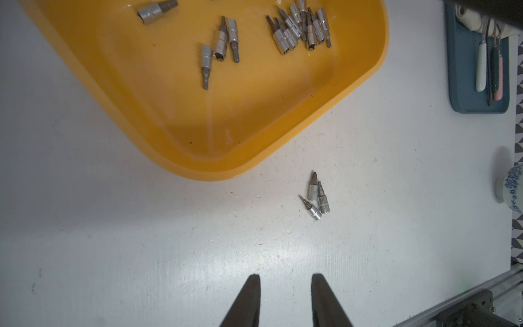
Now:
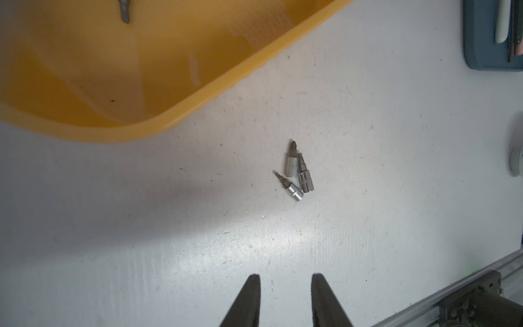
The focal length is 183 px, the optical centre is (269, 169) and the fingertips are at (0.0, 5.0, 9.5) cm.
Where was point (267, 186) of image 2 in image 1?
[293, 207]
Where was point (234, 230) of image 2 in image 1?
[266, 242]
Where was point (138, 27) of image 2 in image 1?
[212, 92]
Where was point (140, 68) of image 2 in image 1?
[213, 120]
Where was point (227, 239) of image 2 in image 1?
[261, 250]
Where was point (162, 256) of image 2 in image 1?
[213, 261]
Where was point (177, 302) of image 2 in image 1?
[221, 300]
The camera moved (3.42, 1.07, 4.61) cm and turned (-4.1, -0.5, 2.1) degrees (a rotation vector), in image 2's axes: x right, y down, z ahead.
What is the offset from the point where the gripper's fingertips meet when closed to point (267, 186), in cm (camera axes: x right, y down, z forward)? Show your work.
Match in image 1: (293, 207)
Lens distortion: small
With the camera's turn undone = (293, 207) rotated by (4.1, 0.5, -2.1) degrees = (295, 193)
Parallax in x = 295 - 267 = 28 px
Pixels from centre = 295 - 269 = 26 px
Depth = (focal length * move right - pixels from centre * move ahead) / parallax = (183 * 3.42 - 26 * 4.61) / 28 = (625.86 - 119.86) / 28 = 506 / 28 = 18.1 cm
Right of the camera = (x - centre x) * depth / focal length = (267 - 269) * 18.1 / 183 = -0.2 cm
Down from the camera = (y - centre y) * depth / focal length = (186 - 169) * 18.1 / 183 = 1.7 cm
From the fingertips = (right, down, depth) - fingertips = (-0.2, 1.7, 18.1) - (0.0, 5.0, 9.5) = (-0.2, -3.3, 8.6) cm
Would closing now pinch that exact spot? no
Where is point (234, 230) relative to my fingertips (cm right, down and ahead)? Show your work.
Match in image 1: (266, 242)
Lens distortion: small
With the camera's turn undone = (266, 242) rotated by (4.1, 0.5, -2.1) degrees = (270, 227)
Parallax in x = 270 - 234 = 36 px
Pixels from centre = 270 - 269 = 1 px
Depth = (focal length * move right - pixels from centre * move ahead) / parallax = (183 * 3.42 - 1 * 4.61) / 36 = (625.86 - 4.61) / 36 = 621.25 / 36 = 17.3 cm
Right of the camera: about -3.4 cm
Down from the camera: about 5.4 cm
From the fingertips = (right, down, depth) - fingertips = (-3.4, 5.4, 17.3) - (0.0, 5.0, 9.5) = (-3.4, 0.4, 7.8) cm
Would closing now pinch that exact spot? no
